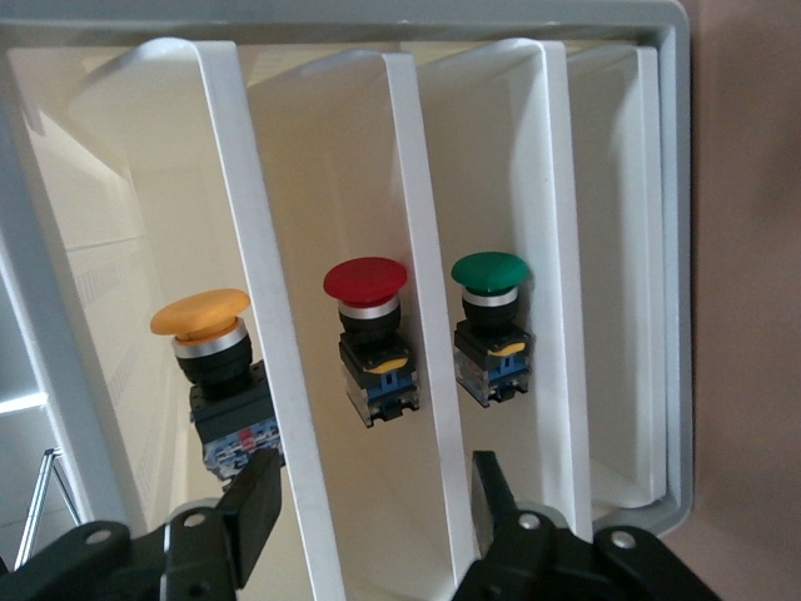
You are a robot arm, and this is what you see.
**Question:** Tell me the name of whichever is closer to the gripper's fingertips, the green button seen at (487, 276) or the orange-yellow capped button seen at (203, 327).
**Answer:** The orange-yellow capped button

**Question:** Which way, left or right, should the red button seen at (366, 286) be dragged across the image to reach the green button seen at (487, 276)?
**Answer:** Right

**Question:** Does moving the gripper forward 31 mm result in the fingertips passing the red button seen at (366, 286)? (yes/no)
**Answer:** No

